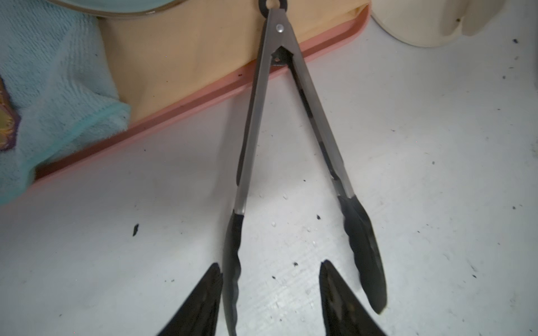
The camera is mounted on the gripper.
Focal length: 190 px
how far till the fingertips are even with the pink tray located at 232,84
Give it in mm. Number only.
109
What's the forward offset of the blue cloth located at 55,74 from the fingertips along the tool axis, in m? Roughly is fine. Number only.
0.07
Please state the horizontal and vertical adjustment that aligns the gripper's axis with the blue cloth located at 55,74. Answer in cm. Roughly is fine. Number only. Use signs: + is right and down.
[-13, -8]
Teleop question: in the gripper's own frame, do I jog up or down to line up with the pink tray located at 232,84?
up
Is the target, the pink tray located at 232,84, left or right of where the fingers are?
left
